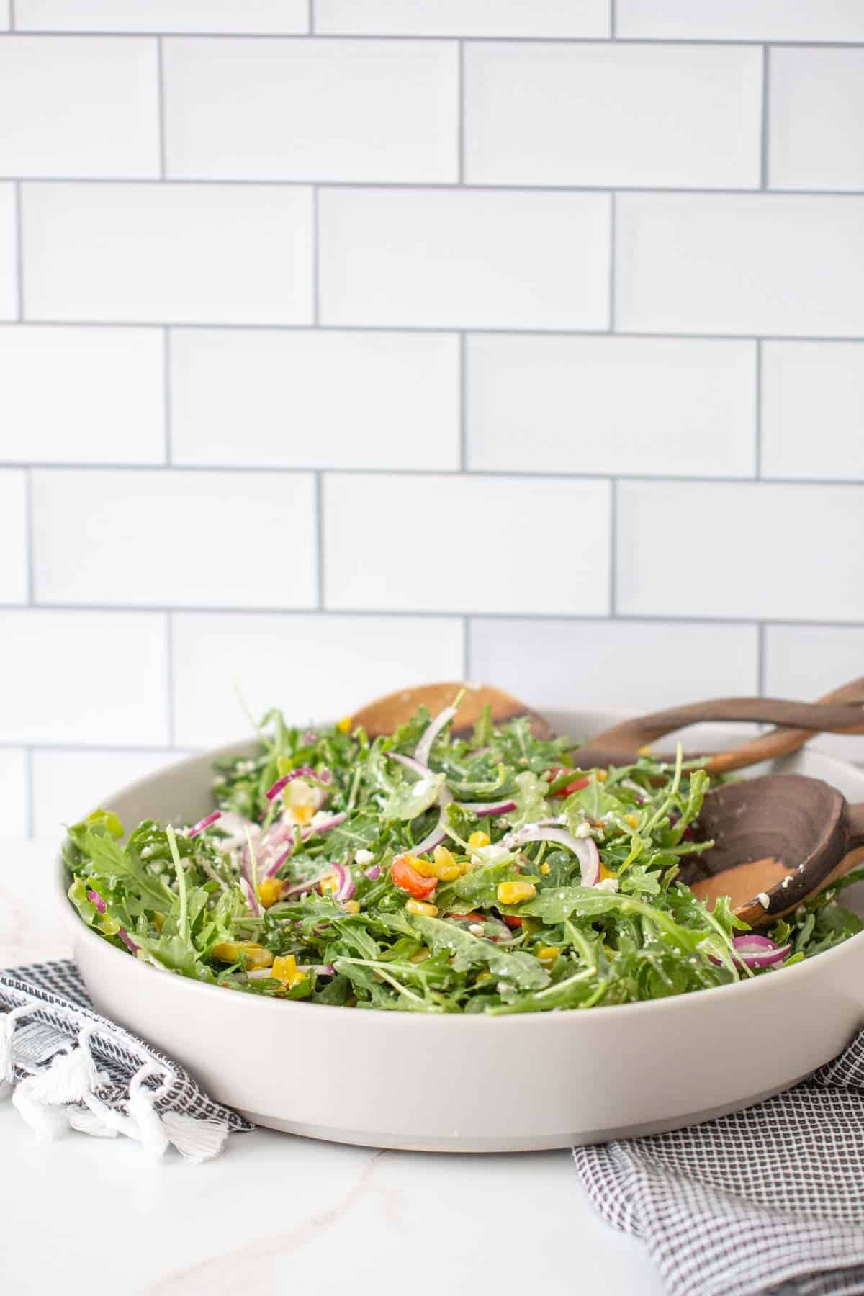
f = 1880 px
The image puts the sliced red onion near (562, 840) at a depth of 80.8 cm.
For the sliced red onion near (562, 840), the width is 0.6 cm.
